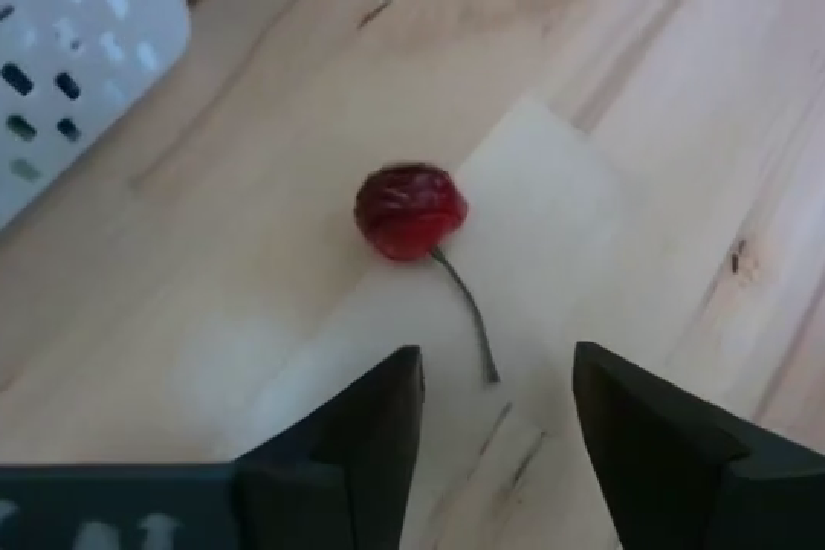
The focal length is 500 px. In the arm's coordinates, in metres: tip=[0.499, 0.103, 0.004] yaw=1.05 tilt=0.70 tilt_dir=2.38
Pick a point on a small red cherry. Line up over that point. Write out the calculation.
Small red cherry: at (410, 213)
Where the gripper would land: (487, 369)
Gap right in the picture ≈ -0.021 m
Gap up in the picture ≈ 0.028 m
Picture right, in the arm's axes = (cos(yaw), sin(yaw)) = (cos(1.05), sin(1.05)) = (0.498, 0.867)
Picture up, in the arm's axes = (-sin(yaw), cos(yaw)) = (-0.867, 0.498)
Move = gap right × picture right + gap up × picture up = -0.021 × (0.498, 0.867) + 0.028 × (-0.867, 0.498) = (-0.035, -0.004) m
Goal = tip + move = (0.499, 0.103) + (-0.035, -0.004) = (0.464, 0.099) m
Distance to move = √((-0.035)² + (-0.004)²) = 0.035 m
Lined up before moving (within 0.02 m)? 0.035 ≥ 0.02, so no
